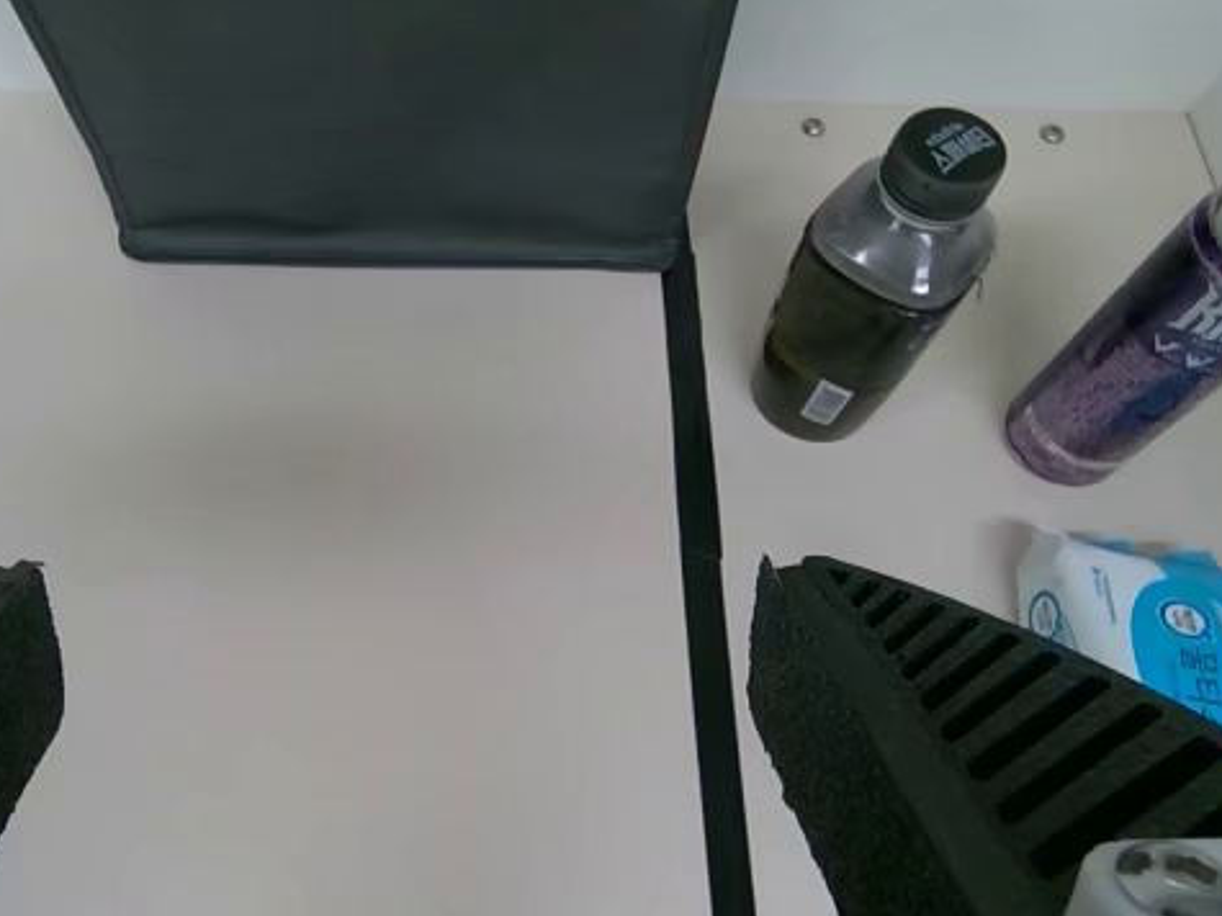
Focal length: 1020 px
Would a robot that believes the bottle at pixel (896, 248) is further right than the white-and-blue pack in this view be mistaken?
yes
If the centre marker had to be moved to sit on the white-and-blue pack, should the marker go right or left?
right
